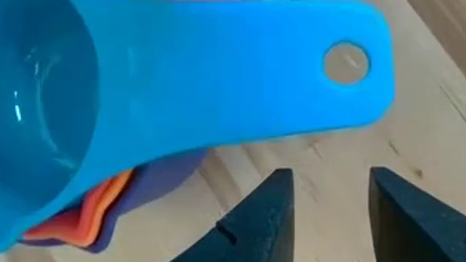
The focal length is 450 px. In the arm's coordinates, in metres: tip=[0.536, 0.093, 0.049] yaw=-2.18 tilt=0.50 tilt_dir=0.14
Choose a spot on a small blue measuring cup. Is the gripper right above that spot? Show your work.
Small blue measuring cup: pixel (61, 79)
Spot straight below the gripper: (372, 163)
Offset right in the image: about -0.095 m
Offset up in the image: about 0.028 m
Image right, in the arm's axes = (cos(yaw), sin(yaw)) = (cos(-2.18), sin(-2.18)) = (-0.572, -0.820)
Image up, in the arm's axes = (-sin(yaw), cos(yaw)) = (0.820, -0.572)
Move = offset right * image right + offset up * image up = -0.095 * (-0.572, -0.820) + 0.028 * (0.820, -0.572) = (0.077, 0.062) m
New position = tip + move = (0.536, 0.093) + (0.077, 0.062) = (0.613, 0.155) m
Length of the move = sqrt(0.077^2 + 0.062^2) = 0.099 m
Lined up (within 0.02 m)? 0.099 >= 0.02, so no
